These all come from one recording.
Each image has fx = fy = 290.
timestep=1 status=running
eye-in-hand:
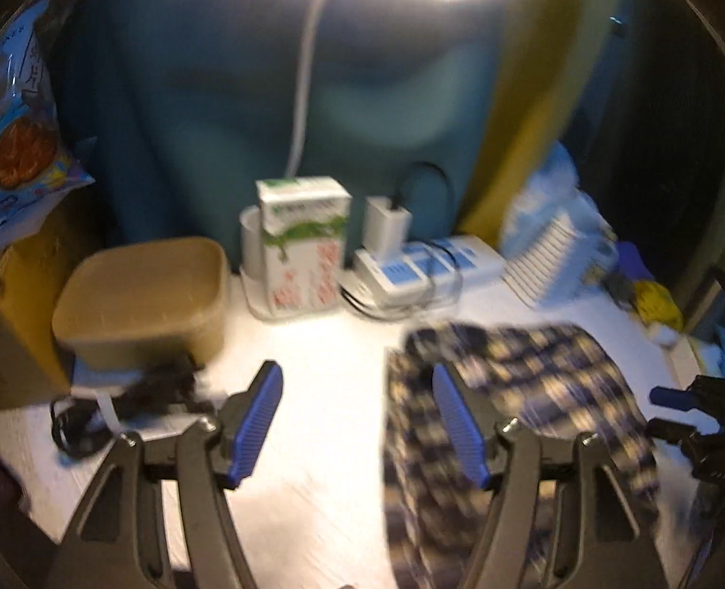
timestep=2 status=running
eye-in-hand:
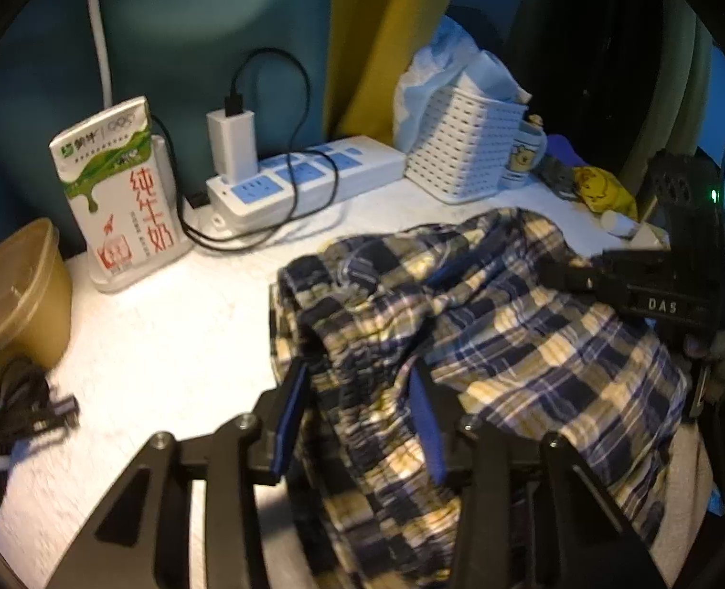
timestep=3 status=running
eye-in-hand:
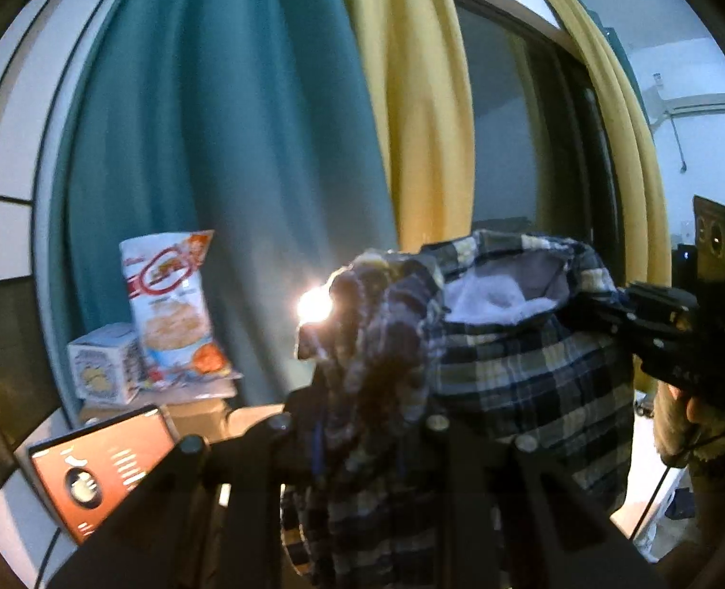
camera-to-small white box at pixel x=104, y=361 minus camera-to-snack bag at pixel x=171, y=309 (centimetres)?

-10.6cm.

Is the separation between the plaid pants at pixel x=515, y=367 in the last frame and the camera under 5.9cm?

No.

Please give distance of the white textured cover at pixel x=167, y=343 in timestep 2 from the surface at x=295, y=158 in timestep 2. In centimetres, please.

18.9cm.

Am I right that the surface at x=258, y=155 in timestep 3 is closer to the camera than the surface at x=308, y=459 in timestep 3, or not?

No.

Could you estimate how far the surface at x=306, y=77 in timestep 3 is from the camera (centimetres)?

43.3cm.

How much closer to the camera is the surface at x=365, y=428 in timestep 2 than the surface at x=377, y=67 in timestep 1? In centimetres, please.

5.1cm.

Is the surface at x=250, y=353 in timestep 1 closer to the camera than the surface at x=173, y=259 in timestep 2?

No.

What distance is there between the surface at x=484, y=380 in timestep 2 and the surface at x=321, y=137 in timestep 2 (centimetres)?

26.0cm.

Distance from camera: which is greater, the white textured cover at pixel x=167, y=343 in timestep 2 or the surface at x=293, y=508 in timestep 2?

The white textured cover at pixel x=167, y=343 in timestep 2.

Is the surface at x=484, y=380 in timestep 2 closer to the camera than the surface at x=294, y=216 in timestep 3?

Yes.

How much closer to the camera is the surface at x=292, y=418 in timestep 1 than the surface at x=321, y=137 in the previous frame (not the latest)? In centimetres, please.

6.7cm.

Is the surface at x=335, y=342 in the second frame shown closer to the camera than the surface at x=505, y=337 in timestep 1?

Yes.

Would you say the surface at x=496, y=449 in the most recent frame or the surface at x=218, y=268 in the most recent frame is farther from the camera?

The surface at x=218, y=268 in the most recent frame.

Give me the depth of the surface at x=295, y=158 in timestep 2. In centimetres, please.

24.2cm.

